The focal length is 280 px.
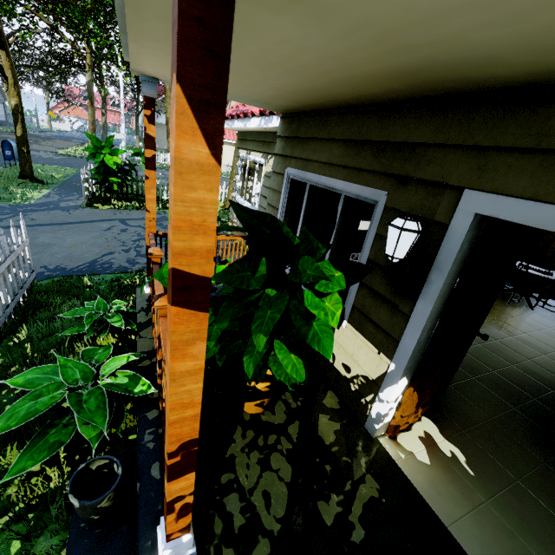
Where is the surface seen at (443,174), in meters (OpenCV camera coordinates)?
(1.16, -0.72, 1.95)

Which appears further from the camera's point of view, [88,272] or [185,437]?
[88,272]

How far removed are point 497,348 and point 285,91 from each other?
4.95 m

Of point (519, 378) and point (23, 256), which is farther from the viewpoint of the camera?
point (23, 256)

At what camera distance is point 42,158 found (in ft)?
60.7

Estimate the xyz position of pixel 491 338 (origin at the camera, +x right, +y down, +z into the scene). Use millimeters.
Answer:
(3695, 1057, 4797)

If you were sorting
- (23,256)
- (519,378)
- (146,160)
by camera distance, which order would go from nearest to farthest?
(146,160)
(519,378)
(23,256)

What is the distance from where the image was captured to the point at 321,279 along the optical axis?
1.51 meters

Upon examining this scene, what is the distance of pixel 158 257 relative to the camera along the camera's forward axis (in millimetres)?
2977

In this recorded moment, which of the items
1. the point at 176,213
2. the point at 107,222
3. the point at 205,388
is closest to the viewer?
the point at 176,213

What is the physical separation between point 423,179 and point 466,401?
107 inches

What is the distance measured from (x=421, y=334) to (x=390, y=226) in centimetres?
87

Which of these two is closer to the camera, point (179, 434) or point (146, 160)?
point (179, 434)

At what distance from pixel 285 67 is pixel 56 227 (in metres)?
7.99

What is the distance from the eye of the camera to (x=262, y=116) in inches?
226

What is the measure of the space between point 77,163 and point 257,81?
2224 cm

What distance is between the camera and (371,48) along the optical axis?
1384 millimetres

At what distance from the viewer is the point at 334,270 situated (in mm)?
1617

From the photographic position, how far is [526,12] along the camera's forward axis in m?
0.91

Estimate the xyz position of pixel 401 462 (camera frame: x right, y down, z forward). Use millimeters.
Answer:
(1083, 1611, 2414)

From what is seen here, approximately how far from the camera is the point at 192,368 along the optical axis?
1083 mm

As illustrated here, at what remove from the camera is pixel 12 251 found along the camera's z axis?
3912 millimetres

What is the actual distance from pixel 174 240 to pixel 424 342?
2107 mm
